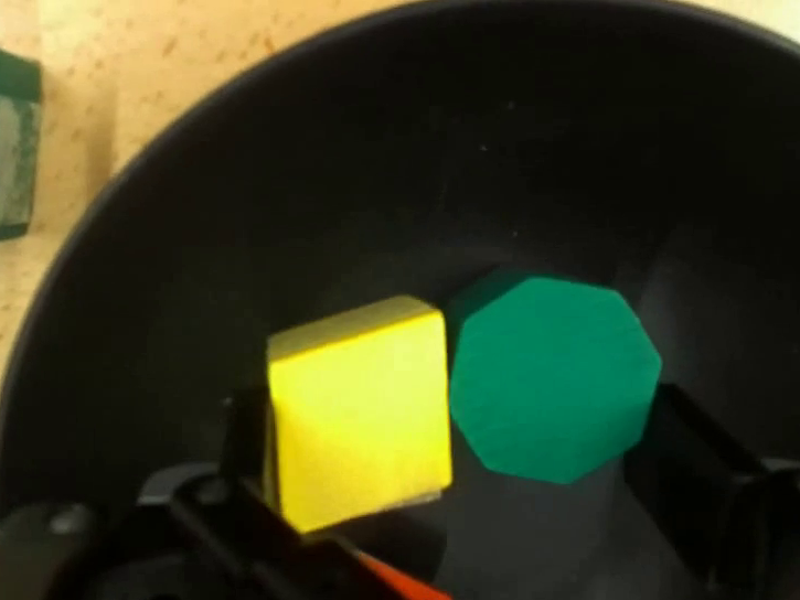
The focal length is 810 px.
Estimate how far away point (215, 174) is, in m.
0.13
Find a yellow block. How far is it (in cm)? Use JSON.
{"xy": [354, 362], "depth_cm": 15.2}
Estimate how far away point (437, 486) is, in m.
0.16
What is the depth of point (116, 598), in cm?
10.6
